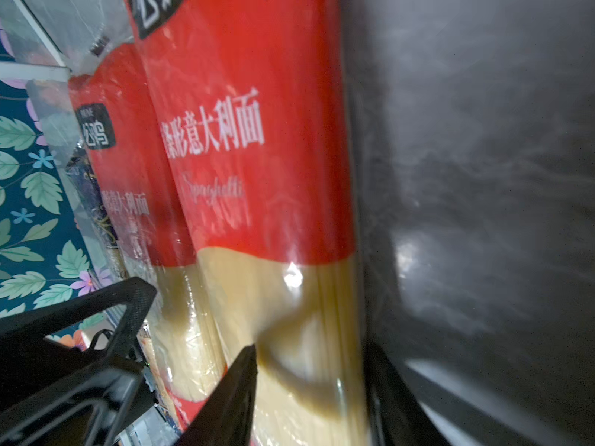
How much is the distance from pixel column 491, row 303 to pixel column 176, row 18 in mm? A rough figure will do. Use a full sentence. The distance from pixel column 491, row 303 to pixel column 176, row 18 is 108mm.
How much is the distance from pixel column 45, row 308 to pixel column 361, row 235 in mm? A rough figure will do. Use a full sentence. The distance from pixel column 45, row 308 to pixel column 361, row 235 is 158mm.
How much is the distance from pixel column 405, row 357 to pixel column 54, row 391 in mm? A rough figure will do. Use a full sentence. The distance from pixel column 405, row 357 to pixel column 54, row 391 is 119mm.
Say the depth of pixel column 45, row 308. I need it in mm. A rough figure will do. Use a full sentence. From where the picture was taken, pixel column 45, row 308 is about 131mm away.
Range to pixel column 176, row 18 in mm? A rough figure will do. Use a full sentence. Pixel column 176, row 18 appears at a camera distance of 66mm.
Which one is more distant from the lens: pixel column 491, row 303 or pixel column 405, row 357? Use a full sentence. Of pixel column 491, row 303 and pixel column 405, row 357, the one sitting further away is pixel column 405, row 357.
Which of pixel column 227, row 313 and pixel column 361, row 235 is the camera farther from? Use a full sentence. Of pixel column 227, row 313 and pixel column 361, row 235, the more remote from the camera is pixel column 227, row 313.
